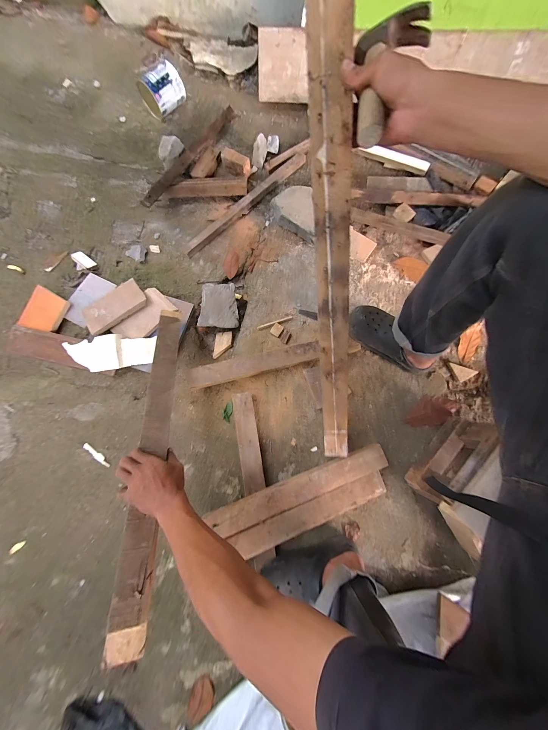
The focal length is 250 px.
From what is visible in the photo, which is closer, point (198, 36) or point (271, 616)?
point (271, 616)

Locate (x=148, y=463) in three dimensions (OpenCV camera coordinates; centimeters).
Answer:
(-23.5, 18.4, 46.8)

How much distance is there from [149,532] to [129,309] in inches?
23.47

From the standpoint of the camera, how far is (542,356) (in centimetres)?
33.1

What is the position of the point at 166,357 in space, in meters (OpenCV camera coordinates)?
(-0.273, -0.019, 0.634)

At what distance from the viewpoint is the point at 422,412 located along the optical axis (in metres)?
0.741

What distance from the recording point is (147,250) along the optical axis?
0.845 m

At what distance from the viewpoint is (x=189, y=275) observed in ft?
2.774

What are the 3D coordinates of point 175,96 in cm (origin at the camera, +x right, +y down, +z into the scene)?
(-35.9, -97.5, 90.9)

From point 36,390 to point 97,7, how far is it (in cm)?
156.3

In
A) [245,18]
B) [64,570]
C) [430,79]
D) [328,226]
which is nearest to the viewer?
[430,79]

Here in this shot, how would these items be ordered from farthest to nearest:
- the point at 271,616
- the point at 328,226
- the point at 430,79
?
the point at 328,226
the point at 430,79
the point at 271,616

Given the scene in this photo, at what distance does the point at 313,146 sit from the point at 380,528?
85.2 cm

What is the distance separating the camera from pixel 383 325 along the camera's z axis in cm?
70.4

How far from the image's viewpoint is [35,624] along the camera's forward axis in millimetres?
656

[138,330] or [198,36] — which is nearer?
[138,330]

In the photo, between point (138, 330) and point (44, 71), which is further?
point (44, 71)

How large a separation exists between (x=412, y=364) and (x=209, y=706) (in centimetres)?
98.9

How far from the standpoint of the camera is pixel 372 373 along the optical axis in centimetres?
76.9

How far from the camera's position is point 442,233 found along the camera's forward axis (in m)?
0.825

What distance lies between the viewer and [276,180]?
887 mm

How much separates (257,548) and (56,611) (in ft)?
1.894

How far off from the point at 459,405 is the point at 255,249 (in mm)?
830
